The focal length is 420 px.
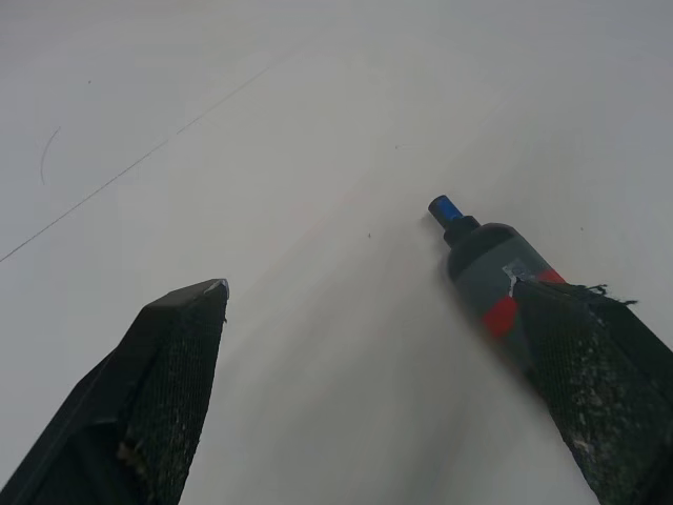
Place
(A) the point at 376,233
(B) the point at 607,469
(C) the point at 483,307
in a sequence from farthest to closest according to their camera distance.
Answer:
(A) the point at 376,233 > (C) the point at 483,307 > (B) the point at 607,469

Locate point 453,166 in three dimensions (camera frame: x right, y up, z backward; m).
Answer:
(0.059, 0.045, -0.208)

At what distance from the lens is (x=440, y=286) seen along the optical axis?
18.1 cm

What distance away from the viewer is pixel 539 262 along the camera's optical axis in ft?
0.51

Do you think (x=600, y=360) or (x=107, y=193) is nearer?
(x=600, y=360)

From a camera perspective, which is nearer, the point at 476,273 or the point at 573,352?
the point at 573,352

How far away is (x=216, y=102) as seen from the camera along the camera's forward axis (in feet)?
0.84

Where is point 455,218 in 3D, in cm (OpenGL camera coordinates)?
(5.0, 1.6, -17.5)

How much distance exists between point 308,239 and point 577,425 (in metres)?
0.14

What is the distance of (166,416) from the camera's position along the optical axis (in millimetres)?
68

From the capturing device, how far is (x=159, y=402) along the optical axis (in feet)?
0.21

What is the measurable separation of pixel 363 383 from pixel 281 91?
0.594ft

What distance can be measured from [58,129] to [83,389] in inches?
10.55

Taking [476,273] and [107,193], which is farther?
[107,193]

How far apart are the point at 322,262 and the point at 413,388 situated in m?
0.07

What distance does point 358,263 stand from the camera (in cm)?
19.2

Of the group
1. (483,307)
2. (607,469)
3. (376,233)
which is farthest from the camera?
(376,233)

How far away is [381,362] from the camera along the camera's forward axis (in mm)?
168

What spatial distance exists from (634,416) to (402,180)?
0.16 meters

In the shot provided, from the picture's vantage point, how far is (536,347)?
9.3 cm

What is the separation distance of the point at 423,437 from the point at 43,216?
0.23 metres

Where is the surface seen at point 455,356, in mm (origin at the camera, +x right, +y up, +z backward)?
(47, -40, -165)

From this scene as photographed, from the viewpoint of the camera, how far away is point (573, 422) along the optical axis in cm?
7.7
